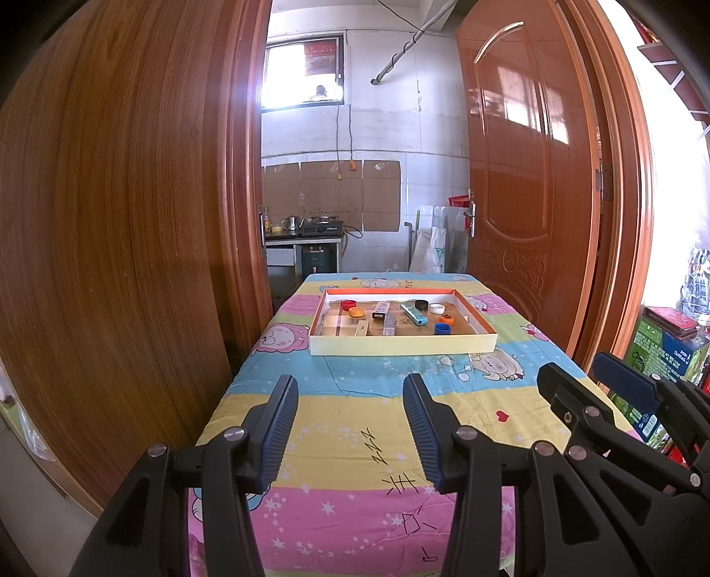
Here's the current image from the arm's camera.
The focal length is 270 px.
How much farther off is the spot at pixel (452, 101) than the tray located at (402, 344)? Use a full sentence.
The front-to-back separation from the tray located at (402, 344) back to the spot at pixel (452, 101) is 150.6 cm.
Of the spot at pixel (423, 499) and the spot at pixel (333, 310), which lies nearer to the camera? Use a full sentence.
For the spot at pixel (423, 499) versus the spot at pixel (333, 310), closer to the camera is the spot at pixel (423, 499).
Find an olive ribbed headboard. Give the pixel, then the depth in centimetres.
I'd need a view that shows the olive ribbed headboard, and this one doesn't.
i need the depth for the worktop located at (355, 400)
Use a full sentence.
From the viewpoint of this photo, the worktop located at (355, 400) is 31.2 cm away.
